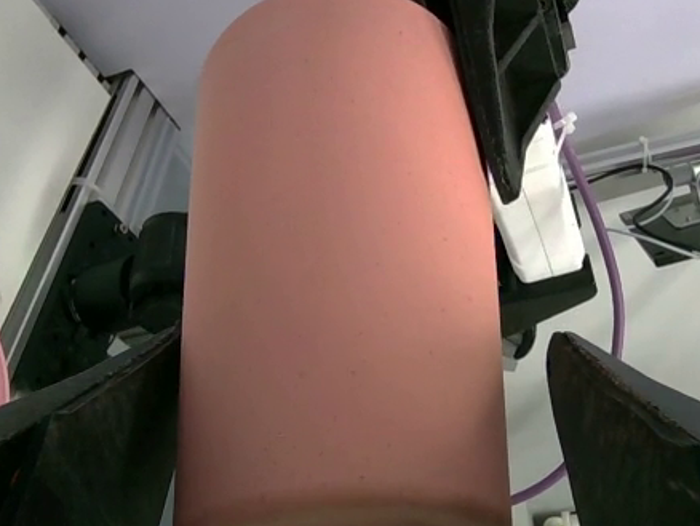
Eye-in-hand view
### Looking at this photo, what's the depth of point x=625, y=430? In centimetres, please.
Approx. 9.6 cm

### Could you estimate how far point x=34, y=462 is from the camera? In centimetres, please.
Approx. 8.6 cm

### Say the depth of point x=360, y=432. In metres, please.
Approx. 0.100 m

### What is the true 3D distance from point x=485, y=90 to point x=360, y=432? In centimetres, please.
Approx. 9.7 cm

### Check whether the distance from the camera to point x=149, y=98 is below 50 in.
Yes

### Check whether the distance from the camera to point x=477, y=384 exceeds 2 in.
Yes

